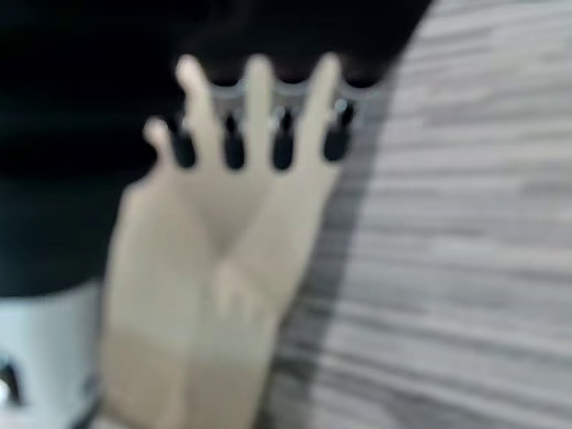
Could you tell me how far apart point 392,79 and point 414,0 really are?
75.1 cm
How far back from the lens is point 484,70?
66.3 cm
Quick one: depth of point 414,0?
7.4 cm
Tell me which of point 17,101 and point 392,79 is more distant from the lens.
point 392,79
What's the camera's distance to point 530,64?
62.8 cm
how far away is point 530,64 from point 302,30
72.5 cm
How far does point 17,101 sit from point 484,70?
76.5 cm
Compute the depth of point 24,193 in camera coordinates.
9.4 cm
